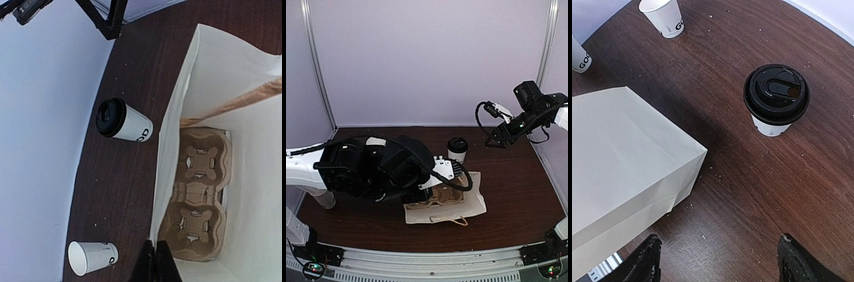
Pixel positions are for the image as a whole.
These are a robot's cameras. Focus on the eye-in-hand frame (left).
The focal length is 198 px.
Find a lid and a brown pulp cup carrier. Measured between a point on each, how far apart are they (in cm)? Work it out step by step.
Lid: pixel (111, 117), depth ≈ 38.9 cm
Brown pulp cup carrier: pixel (198, 193), depth ≈ 29.7 cm
Difference in the image plane ≈ 20.2 cm
Depth difference = 38.9 - 29.7 = 9.2 cm
Straight-line distance = sqrt(difference in the image plane^2 + depth difference^2) = sqrt(20.2^2 + 9.2^2) = 22.2 cm
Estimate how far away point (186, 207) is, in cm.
29.5
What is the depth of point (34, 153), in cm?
58.7
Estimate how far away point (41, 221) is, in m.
0.616
